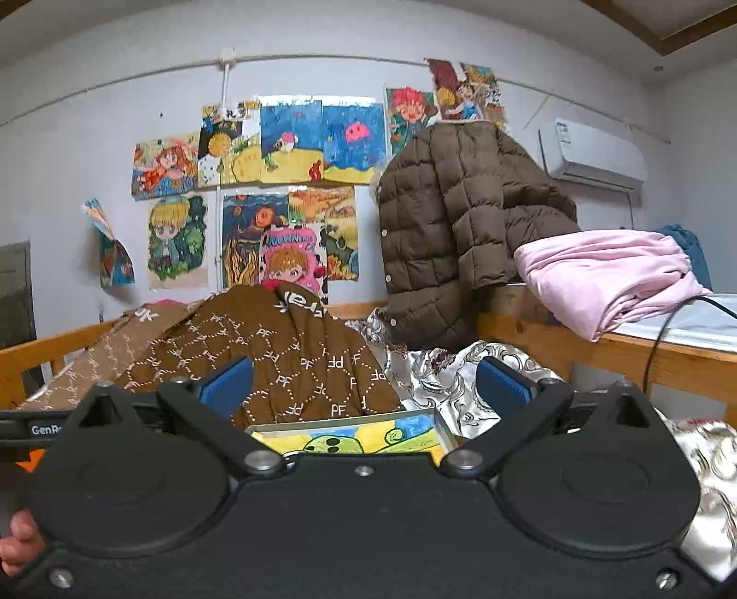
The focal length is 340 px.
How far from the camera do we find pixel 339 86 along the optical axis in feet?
4.474

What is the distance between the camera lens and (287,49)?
127.8 centimetres

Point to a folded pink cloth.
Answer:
[604, 277]

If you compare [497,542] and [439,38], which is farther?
[439,38]

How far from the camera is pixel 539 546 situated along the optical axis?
1.47 inches

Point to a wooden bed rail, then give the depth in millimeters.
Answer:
(640, 363), 461 millimeters

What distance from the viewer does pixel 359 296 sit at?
4.508 feet

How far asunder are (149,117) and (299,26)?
2.774 feet

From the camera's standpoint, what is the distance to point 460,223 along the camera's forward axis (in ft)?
2.987

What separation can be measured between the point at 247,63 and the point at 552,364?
5.457 feet

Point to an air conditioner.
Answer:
(594, 152)

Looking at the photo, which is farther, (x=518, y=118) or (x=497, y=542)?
(x=518, y=118)

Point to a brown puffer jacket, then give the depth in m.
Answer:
[442, 231], 0.988 m

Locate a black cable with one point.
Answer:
(663, 332)

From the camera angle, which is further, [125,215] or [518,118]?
[518,118]

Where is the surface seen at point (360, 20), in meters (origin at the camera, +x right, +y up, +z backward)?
(-0.060, 1.473, -1.373)

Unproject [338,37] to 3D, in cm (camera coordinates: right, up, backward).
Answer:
(-16.7, 130.4, -134.6)

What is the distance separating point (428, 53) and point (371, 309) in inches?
54.91

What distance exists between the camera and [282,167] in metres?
1.293

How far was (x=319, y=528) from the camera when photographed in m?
0.044

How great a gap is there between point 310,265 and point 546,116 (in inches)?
67.52

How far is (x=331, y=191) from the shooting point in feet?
4.433
